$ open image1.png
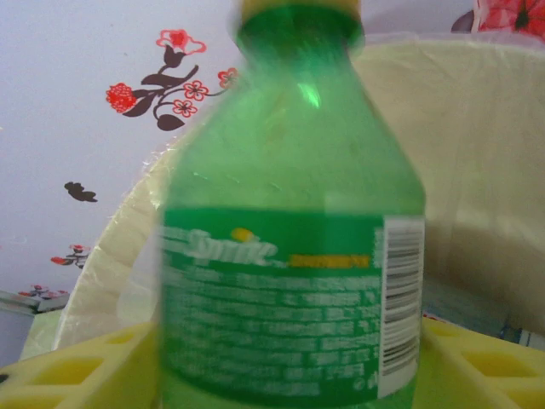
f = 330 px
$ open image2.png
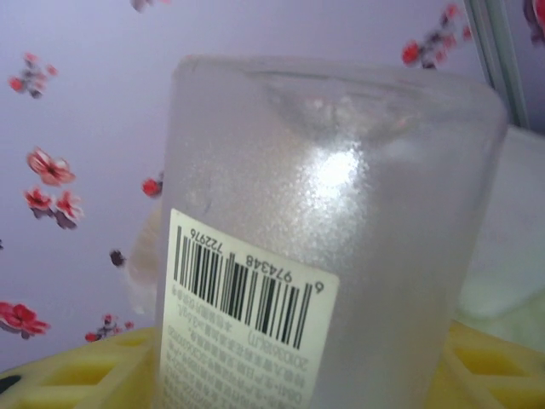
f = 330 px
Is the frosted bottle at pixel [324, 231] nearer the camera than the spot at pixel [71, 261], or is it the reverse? The frosted bottle at pixel [324, 231].
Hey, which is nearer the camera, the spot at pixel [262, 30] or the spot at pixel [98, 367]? The spot at pixel [98, 367].
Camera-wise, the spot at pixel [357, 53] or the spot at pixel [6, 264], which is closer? The spot at pixel [357, 53].
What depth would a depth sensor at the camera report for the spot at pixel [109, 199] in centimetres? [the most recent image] 57.5 centimeters.
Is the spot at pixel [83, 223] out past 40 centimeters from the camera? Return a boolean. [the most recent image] True
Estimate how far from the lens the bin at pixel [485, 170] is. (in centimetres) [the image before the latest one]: 18.4 centimeters.
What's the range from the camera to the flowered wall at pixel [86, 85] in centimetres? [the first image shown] 27.3 centimeters.
